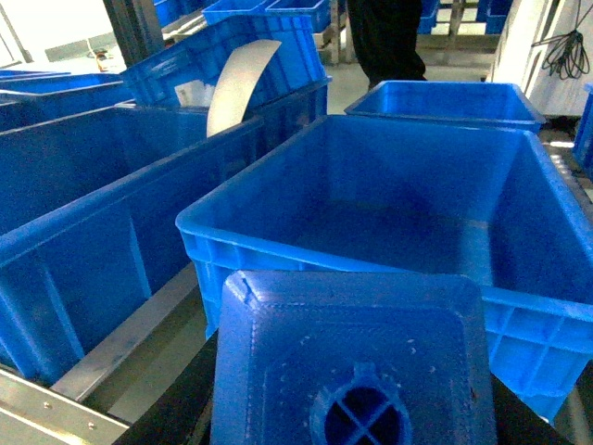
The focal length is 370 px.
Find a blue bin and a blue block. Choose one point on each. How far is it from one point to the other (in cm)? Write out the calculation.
Blue bin: pixel (468, 104), depth ≈ 93.4 cm
Blue block: pixel (330, 359), depth ≈ 5.9 cm
Gap in the image plane ≈ 53.5 cm
Depth gap = 93.4 - 5.9 = 87.5 cm
Total distance = sqrt(gap in the image plane^2 + depth gap^2) = sqrt(53.5^2 + 87.5^2) = 102.6 cm
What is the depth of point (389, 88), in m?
0.985
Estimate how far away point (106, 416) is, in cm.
31.8
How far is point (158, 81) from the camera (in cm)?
76.4
